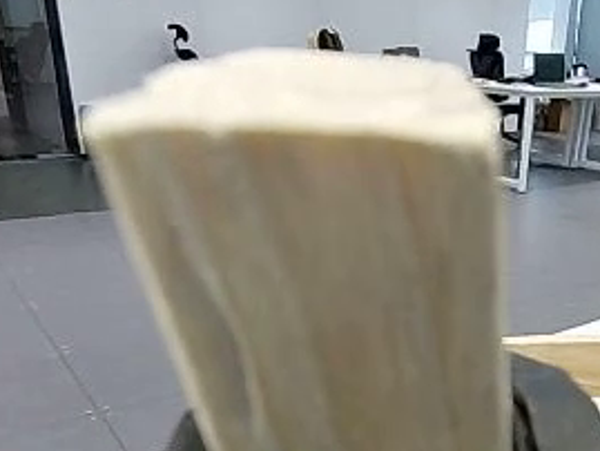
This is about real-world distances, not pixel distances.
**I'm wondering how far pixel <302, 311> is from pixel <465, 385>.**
0.6 in

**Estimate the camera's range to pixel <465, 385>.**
2.1 in

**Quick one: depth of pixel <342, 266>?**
2.1 in

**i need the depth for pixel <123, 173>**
2.2 in

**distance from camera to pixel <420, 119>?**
2.1 in

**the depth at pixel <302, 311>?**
2.2 in

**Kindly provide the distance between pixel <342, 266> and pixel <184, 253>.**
0.5 in

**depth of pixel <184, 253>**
2.2 in

